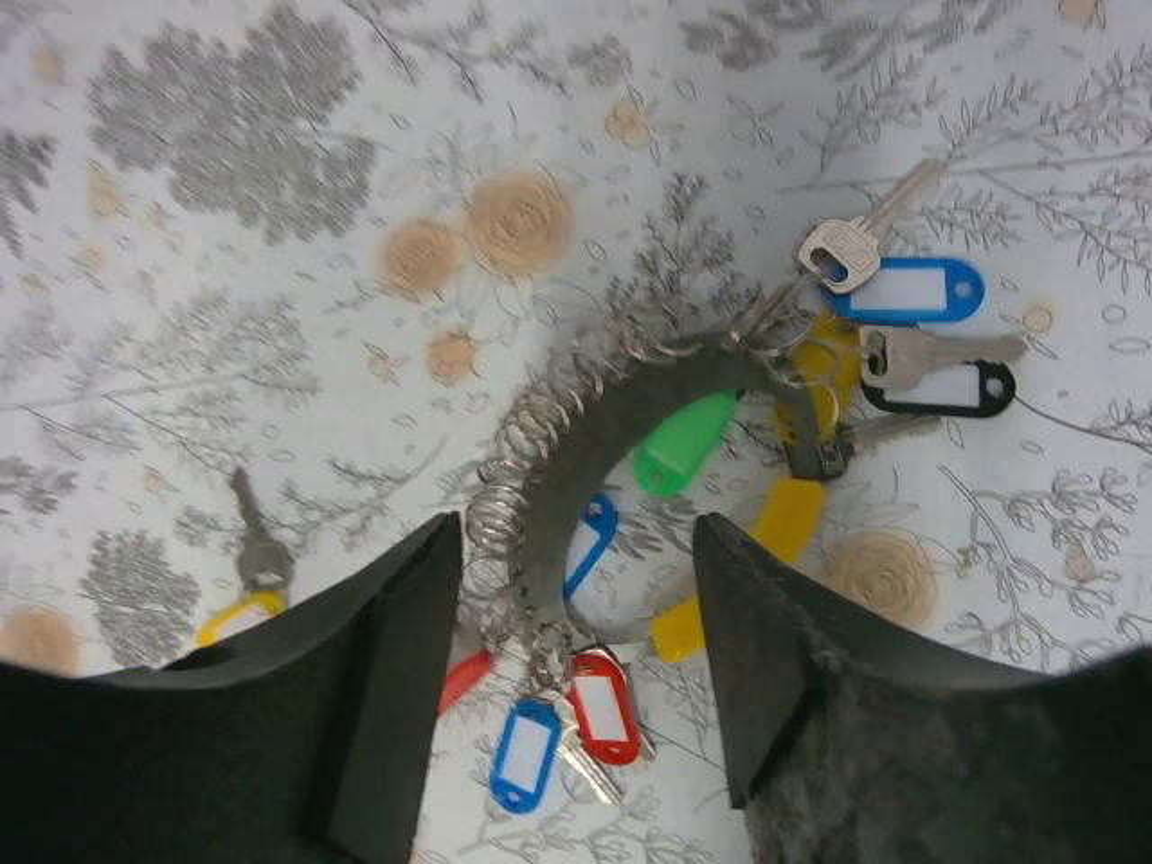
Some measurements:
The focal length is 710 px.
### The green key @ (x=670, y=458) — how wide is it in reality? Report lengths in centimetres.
1.9 cm

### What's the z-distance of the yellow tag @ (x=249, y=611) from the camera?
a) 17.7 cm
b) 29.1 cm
b

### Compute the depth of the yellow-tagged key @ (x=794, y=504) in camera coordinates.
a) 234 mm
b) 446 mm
a

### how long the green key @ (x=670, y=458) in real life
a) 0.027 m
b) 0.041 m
b

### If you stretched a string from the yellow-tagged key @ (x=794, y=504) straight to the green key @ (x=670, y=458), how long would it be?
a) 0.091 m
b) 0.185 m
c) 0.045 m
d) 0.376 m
c

